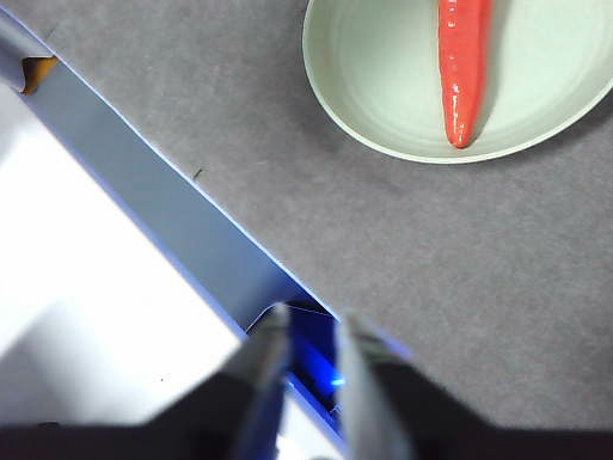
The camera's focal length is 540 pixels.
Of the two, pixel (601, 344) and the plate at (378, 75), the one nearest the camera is pixel (601, 344).
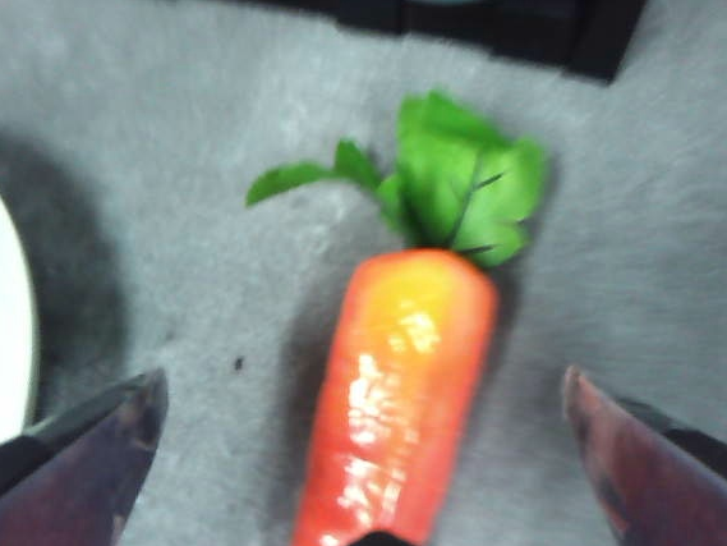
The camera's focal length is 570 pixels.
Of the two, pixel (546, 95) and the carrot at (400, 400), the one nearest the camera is the carrot at (400, 400).
